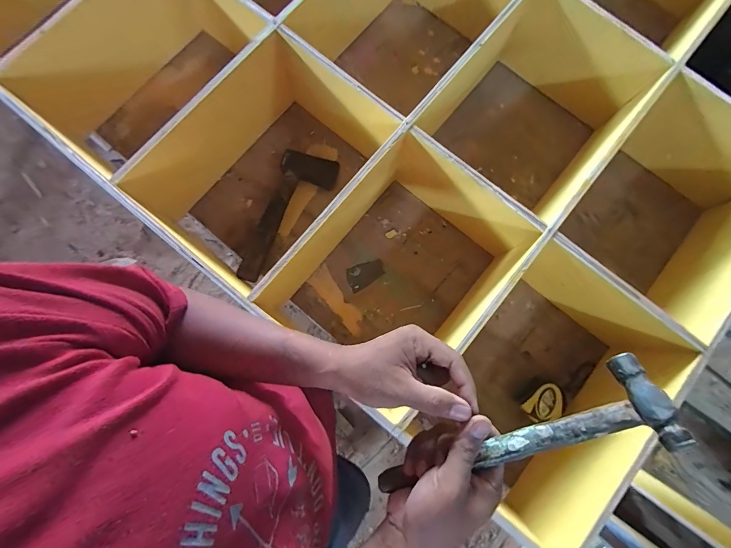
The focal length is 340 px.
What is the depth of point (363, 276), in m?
0.726
